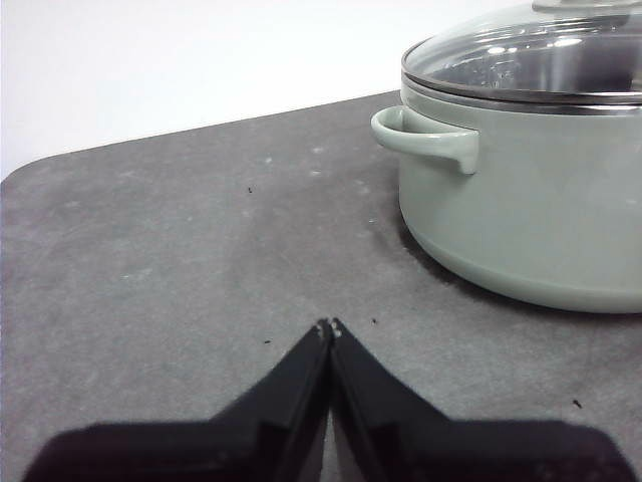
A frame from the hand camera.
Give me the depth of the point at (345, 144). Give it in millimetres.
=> It's 593 mm away.
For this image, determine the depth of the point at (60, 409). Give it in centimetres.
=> I'd say 27.9 cm.
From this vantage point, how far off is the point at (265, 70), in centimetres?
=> 74.0 cm from the camera.
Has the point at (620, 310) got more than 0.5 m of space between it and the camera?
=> No
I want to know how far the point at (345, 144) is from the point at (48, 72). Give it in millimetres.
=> Roughly 457 mm in a straight line.
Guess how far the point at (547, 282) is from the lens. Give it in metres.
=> It's about 0.260 m away.
